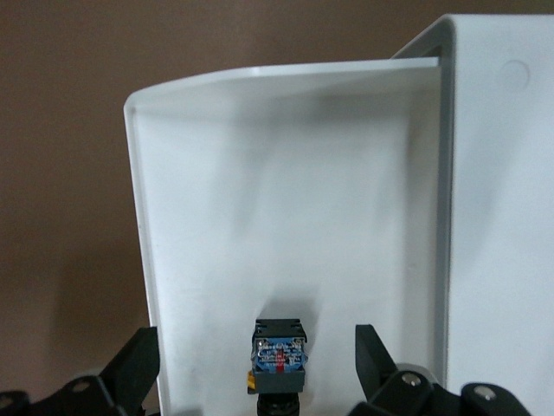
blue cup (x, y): Not in this picture
estimated depth of the point at <284, 192>: 234 millimetres
the point at <19, 241> to the point at <376, 151> dist: 456 millimetres
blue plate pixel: Can't see any blue plate
